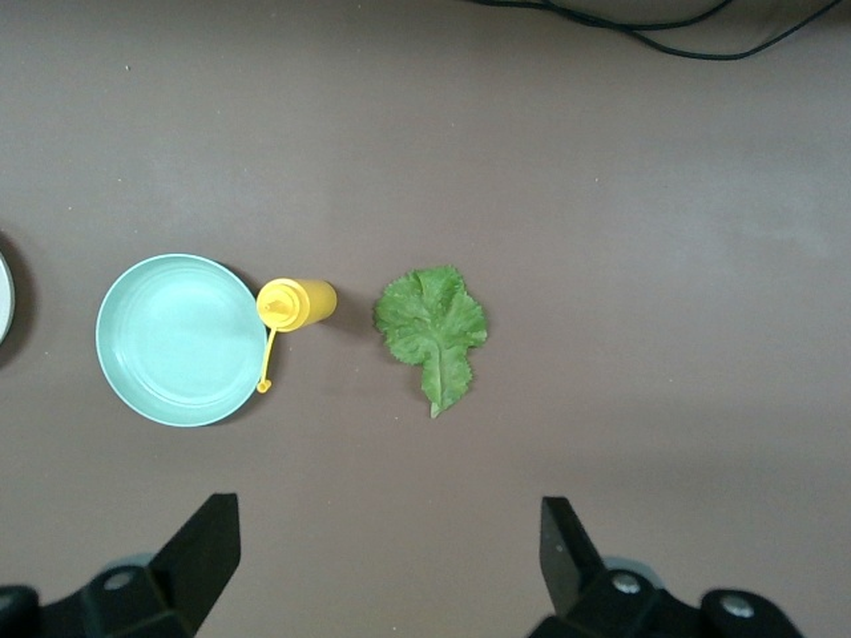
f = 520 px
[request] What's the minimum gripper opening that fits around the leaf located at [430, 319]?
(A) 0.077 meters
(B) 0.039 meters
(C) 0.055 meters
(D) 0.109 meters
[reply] (D)
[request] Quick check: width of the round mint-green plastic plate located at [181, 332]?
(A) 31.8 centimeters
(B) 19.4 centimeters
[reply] (B)
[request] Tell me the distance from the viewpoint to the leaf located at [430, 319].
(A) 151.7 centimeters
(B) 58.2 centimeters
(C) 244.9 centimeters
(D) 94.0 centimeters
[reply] (B)
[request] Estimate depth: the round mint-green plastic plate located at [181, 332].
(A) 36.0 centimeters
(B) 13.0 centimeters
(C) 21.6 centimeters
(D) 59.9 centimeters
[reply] (D)
